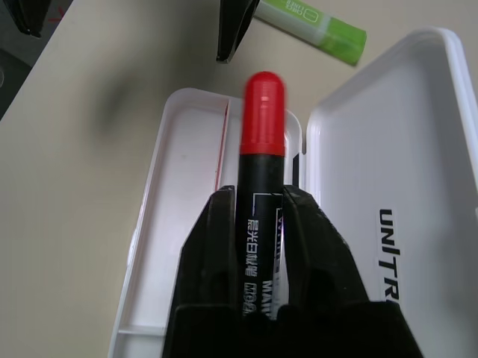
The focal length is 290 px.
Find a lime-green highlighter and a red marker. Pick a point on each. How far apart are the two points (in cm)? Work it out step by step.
Lime-green highlighter: pixel (309, 26), depth ≈ 22.5 cm
Red marker: pixel (263, 112), depth ≈ 11.6 cm
Difference across the image ≈ 10.2 cm
Depth difference = 22.5 − 11.6 = 10.9 cm
Distance = √(difference across the image² + depth difference²) = √(10.2² + 10.9²) = 14.9 cm
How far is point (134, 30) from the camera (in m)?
0.199
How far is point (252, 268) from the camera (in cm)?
10.5
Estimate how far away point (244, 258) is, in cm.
10.6
